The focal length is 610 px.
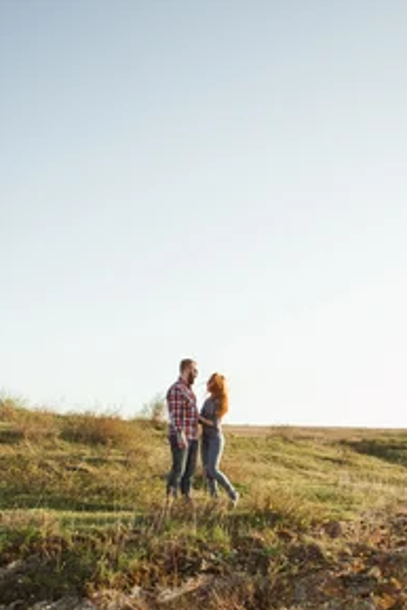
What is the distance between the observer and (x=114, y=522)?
8.55 metres

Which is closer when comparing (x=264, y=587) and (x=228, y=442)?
(x=264, y=587)

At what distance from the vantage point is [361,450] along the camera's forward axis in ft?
71.6

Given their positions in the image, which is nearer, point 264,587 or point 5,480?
point 264,587

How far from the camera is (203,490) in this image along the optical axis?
36.7ft

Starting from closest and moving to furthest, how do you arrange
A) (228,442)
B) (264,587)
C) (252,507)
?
1. (264,587)
2. (252,507)
3. (228,442)

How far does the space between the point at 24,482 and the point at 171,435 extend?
3008mm

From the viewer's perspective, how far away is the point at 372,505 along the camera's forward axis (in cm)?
1082

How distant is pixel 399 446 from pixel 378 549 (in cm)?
1436

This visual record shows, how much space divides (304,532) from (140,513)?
2.56 m

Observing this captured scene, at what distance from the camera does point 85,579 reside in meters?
6.81

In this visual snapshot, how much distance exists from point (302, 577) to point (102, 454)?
22.2 ft

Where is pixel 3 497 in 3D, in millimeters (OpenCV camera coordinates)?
(-3378, 3290, 9825)

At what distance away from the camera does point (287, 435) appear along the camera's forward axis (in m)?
21.5

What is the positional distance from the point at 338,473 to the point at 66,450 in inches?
272

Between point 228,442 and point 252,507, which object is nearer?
point 252,507

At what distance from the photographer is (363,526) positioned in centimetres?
950

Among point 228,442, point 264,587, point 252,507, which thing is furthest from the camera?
point 228,442

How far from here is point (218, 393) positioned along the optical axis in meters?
10.7

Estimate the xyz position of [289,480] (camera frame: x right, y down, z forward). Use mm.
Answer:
(1949, 4031, 13263)

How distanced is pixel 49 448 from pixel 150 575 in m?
6.86

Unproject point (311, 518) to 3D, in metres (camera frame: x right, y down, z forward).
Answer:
(1.75, 3.51, 9.43)

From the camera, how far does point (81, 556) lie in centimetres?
727
